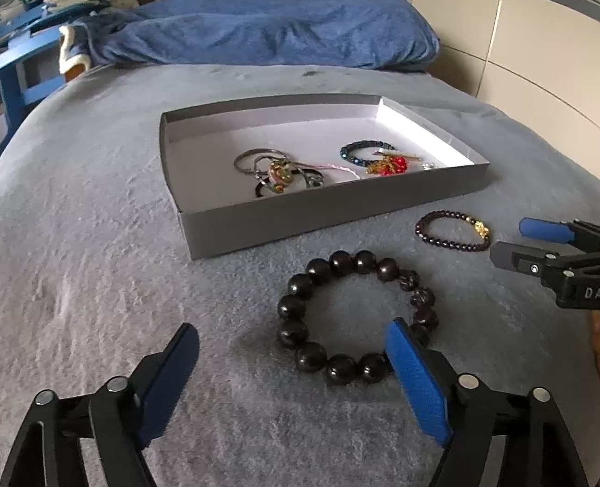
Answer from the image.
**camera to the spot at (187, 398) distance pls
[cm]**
10.3

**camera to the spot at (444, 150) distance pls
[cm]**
28.9

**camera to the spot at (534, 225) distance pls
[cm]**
20.1

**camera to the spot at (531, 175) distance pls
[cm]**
34.4

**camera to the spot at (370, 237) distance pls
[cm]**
19.0

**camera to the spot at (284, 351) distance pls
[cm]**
12.6

